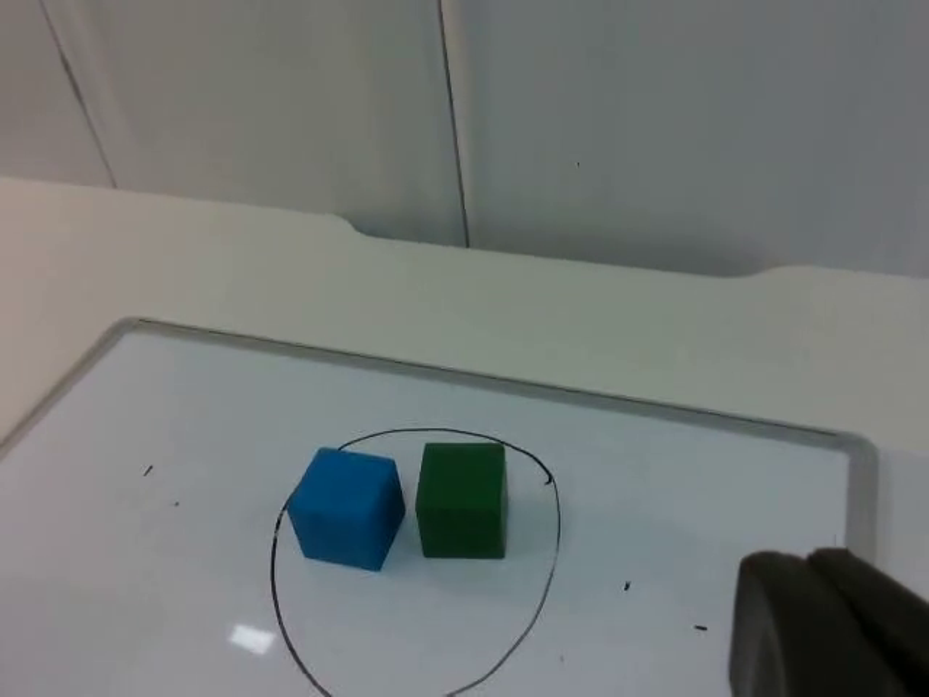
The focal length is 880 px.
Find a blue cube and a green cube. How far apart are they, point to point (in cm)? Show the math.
Blue cube: pixel (346, 508), depth ≈ 49.8 cm
Green cube: pixel (462, 475), depth ≈ 50.6 cm
Gap in the image plane ≈ 6.8 cm
Depth gap = 50.6 − 49.8 = 0.8 cm
Distance = √(gap in the image plane² + depth gap²) = √(6.8² + 0.8²) = 6.8 cm
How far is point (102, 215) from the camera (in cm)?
90.4
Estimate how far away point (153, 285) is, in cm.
79.5
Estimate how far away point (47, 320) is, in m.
0.77
